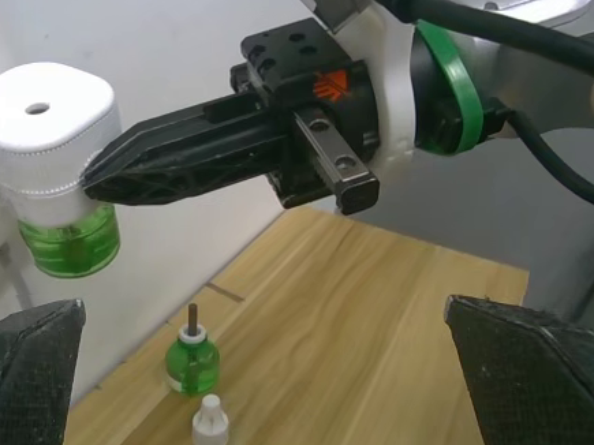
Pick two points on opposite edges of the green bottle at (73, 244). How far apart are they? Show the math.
Real span ~ 3.8 cm
Opposite edges: (31, 253), (119, 235)
Apparent span = sqrt((119 - 31)**2 + (253 - 235)**2) = 90 px
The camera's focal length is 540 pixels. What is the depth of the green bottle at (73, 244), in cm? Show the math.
Depth = focal length * real span / apparent span = 540 * 3.8 / 90 = 22.8 cm
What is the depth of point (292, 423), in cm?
41.7
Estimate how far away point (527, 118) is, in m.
0.220
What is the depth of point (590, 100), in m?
0.219
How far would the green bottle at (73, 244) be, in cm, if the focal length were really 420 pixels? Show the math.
Depth = focal length * real span / apparent span = 420 * 3.8 / 90 = 17.7 cm
